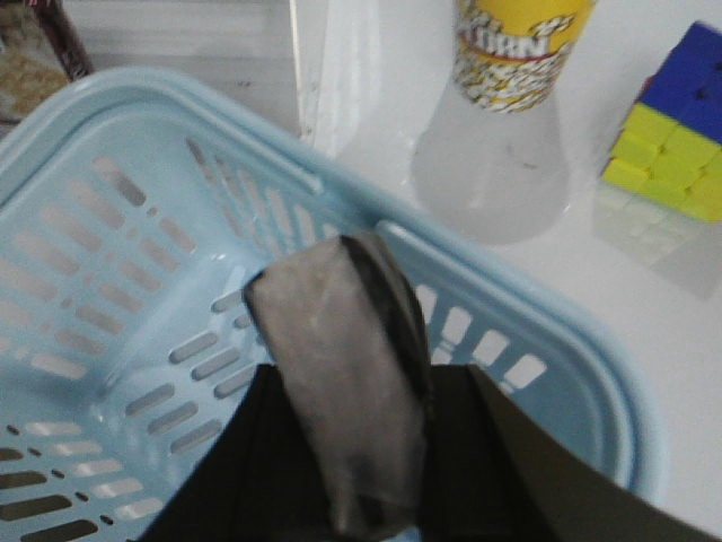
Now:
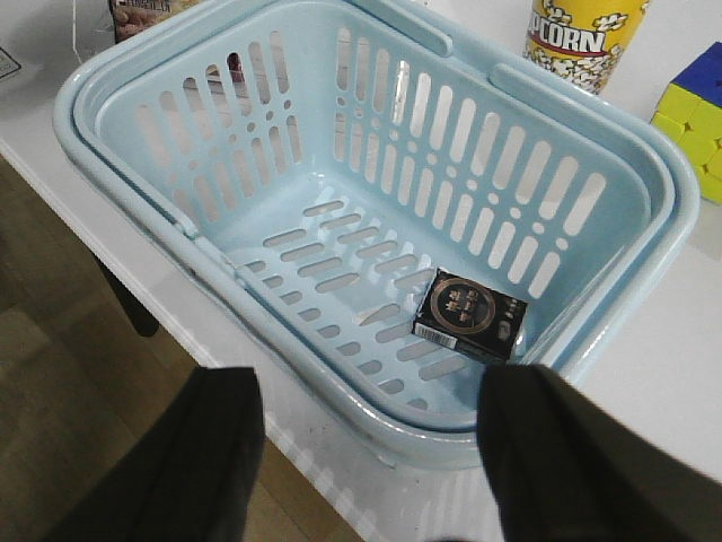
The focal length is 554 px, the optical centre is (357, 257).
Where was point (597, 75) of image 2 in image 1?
[546, 74]
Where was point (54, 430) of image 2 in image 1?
hidden
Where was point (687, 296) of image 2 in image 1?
[662, 357]
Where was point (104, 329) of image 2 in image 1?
hidden
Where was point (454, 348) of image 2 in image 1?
hidden
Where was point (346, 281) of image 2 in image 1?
hidden
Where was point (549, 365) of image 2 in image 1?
out of view
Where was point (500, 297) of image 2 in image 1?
hidden
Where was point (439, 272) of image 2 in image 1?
hidden
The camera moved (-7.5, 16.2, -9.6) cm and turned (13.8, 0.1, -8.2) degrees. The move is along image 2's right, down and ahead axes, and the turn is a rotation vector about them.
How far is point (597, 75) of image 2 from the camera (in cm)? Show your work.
Same point in image 1: (546, 74)
Lens distortion: small
Corrected for the turn = (546, 74) rotated by (-13.8, -0.1, 8.2) degrees = (551, 240)
Parallax in y = 240 - 75 = 165 px
Pixels from centre = 240 - 257 = -17 px
Depth = (focal length * move down - pixels from centre * move ahead) / parallax = (554 * 16.2 - (-17) * (-9.6)) / 165 = (8974.8 - 163.2) / 165 = 8811.6 / 165 = 53.4 cm
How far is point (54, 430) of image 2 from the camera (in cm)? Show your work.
Same point in image 1: hidden, so can't triangulate
Depth: about 117.3 cm
